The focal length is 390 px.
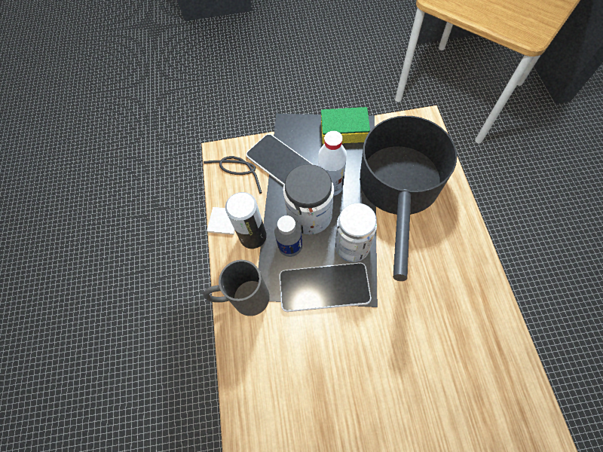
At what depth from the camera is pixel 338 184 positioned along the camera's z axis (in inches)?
29.64

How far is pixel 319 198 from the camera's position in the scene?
0.65 m

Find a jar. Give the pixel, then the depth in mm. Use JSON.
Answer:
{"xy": [309, 197], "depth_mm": 649}

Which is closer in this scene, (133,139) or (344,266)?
(344,266)

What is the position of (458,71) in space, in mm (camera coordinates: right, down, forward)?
(708, -694, 1742)

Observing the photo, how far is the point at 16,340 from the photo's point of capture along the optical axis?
1322mm

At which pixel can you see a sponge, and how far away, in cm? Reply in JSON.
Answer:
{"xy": [346, 123], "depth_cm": 81.2}

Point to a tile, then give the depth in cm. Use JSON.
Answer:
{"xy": [220, 222], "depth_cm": 76.5}

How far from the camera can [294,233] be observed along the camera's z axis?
668 mm

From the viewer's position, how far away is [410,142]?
80.8 centimetres

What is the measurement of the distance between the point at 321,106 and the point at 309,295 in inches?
46.97

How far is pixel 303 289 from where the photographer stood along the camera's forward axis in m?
0.70

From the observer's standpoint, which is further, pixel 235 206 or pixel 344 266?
pixel 344 266

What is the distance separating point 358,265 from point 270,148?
0.32 m

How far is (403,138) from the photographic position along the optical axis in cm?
80.0

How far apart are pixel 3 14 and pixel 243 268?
2363 mm

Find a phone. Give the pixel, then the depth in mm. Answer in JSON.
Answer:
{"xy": [275, 157], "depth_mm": 822}

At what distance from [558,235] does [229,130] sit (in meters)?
1.34

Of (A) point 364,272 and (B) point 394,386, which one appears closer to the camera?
(B) point 394,386

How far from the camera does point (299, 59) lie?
5.968 ft

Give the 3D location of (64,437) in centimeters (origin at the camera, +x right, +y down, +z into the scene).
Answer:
(-72.9, 65.0, 119.0)
